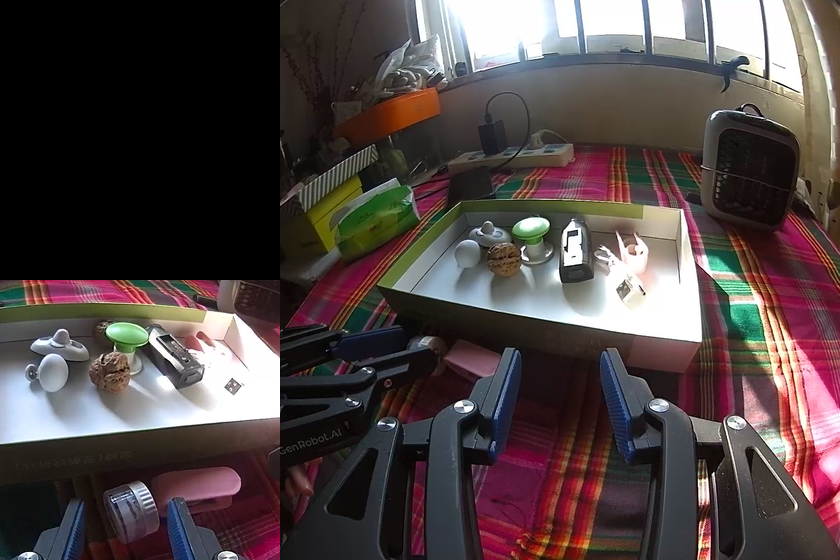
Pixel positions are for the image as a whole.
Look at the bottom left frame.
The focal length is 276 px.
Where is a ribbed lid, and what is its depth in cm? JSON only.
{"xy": [149, 509], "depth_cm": 11.9}
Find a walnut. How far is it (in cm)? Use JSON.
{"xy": [111, 369], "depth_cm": 17.9}
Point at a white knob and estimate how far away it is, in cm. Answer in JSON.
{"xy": [51, 371], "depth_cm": 17.2}
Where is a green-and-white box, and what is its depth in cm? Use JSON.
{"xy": [127, 440], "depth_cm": 13.4}
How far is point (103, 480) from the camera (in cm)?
15.4
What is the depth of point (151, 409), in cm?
19.5
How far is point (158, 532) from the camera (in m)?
0.140
